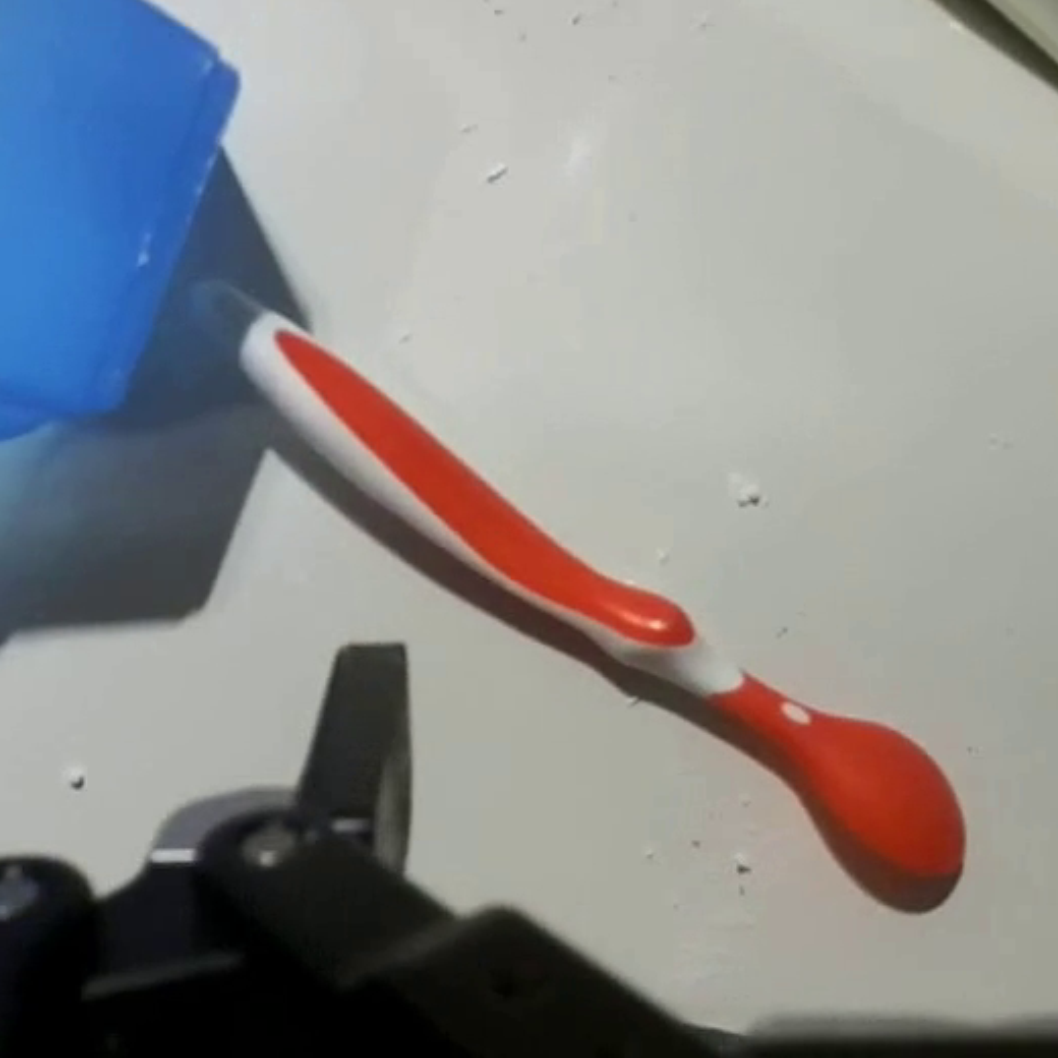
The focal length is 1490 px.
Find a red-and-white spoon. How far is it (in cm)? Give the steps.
Position in the image: (877, 790)
Endpoints: (197, 299), (963, 851)
Size in pixels = √((963 - 197)² + (851 - 299)²) = 944 px
Actual size ≈ 17.1 cm
Distance from the camera = focal length × actual size / size in pixels = 1490 × 17.1 / 944 = 27.0 cm
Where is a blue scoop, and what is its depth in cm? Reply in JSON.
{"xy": [45, 108], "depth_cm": 21.6}
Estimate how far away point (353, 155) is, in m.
0.271
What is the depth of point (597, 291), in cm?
27.5
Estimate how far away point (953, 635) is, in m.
0.280
